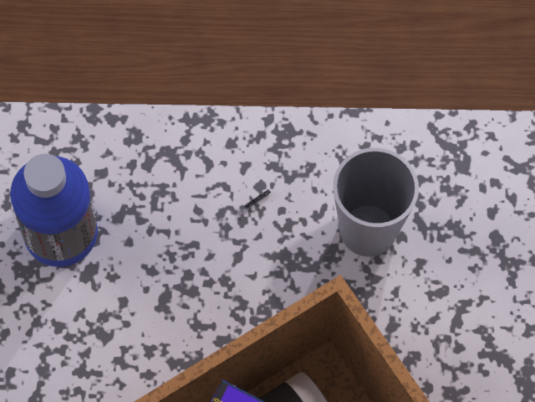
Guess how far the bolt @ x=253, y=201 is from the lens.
It's 1.41 meters away.

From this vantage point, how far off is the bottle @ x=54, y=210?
I'd estimate 1.31 meters.

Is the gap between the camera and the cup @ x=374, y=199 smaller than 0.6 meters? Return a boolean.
false

